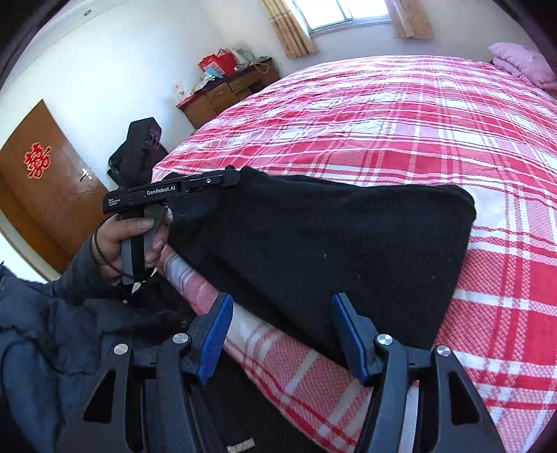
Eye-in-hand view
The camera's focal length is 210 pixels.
From the lens, the point at (116, 173) is about 1.702 meters away.
Of the point at (144, 100) and the point at (272, 148), the camera is farther from the point at (144, 100).
From the camera, the point at (330, 225) is more distant than the point at (455, 227) by 0.059 meters.
The estimated depth of the point at (350, 74) from the camera is 0.615 meters.
